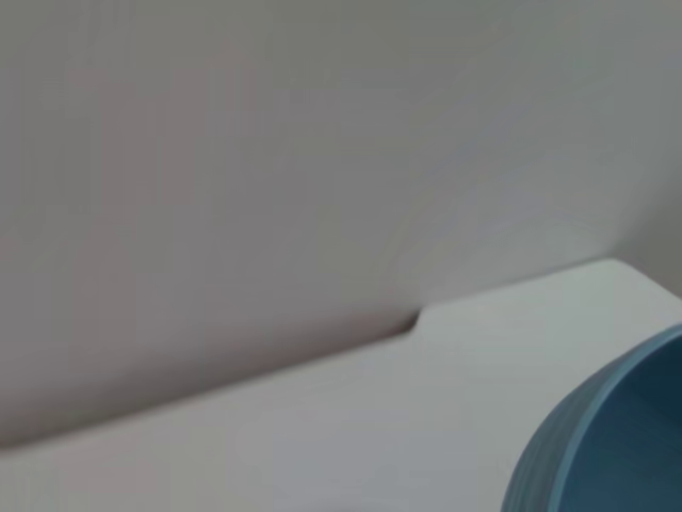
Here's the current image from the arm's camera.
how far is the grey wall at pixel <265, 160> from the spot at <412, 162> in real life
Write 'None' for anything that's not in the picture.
11.2cm

